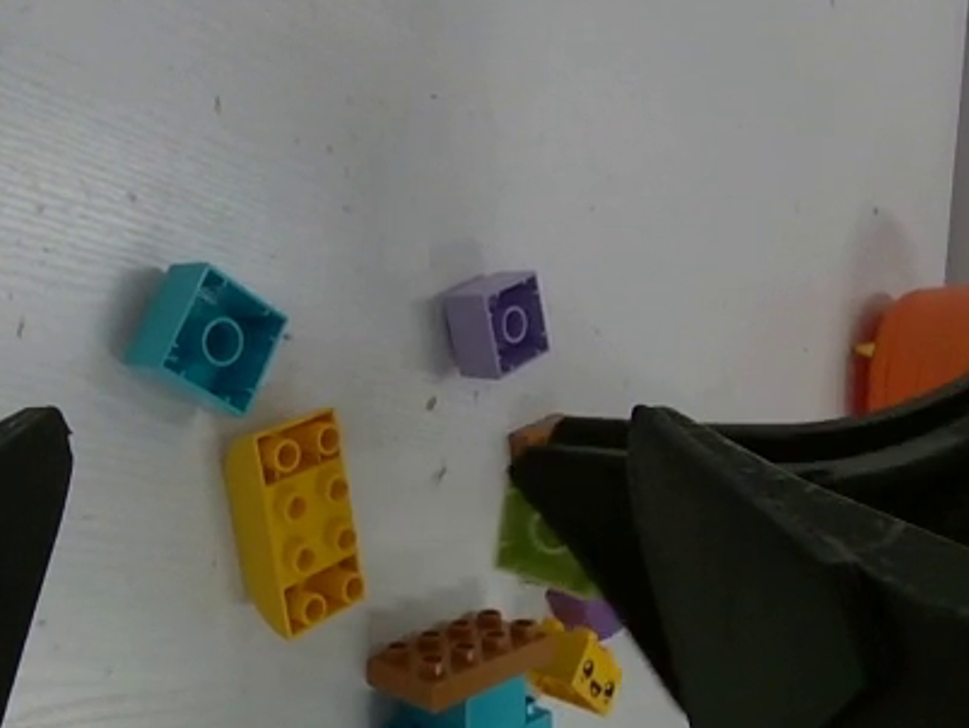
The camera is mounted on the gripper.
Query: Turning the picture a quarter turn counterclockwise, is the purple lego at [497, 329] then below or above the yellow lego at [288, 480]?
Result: above
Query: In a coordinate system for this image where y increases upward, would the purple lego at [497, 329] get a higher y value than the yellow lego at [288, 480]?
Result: yes
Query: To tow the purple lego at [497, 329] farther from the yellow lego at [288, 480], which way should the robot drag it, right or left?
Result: right
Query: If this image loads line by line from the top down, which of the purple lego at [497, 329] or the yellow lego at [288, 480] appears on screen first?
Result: the purple lego
